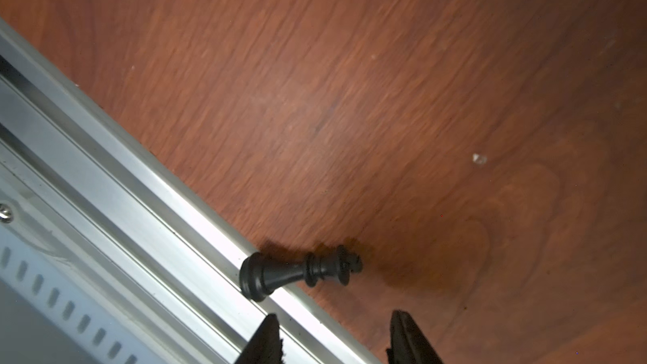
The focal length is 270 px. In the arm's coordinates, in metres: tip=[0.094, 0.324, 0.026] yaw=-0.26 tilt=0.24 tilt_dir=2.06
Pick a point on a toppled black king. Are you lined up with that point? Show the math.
Toppled black king: at (297, 271)
Spot straight below the gripper: (352, 292)
Gap right in the image ≈ -0.022 m
Gap up in the image ≈ 0.011 m
Image right, in the arm's axes = (cos(yaw), sin(yaw)) = (cos(-0.26), sin(-0.26)) = (0.966, -0.257)
Image up, in the arm's axes = (-sin(yaw), cos(yaw)) = (0.257, 0.966)
Move = gap right × image right + gap up × image up = -0.022 × (0.966, -0.257) + 0.011 × (0.257, 0.966) = (-0.018, 0.016) m
New position = tip + move = (0.094, 0.324) + (-0.018, 0.016) = (0.076, 0.340) m
Length of the move = √((-0.018)² + 0.016²) = 0.024 m
Lined up (within 0.02 m)? 0.024 ≥ 0.02, so no
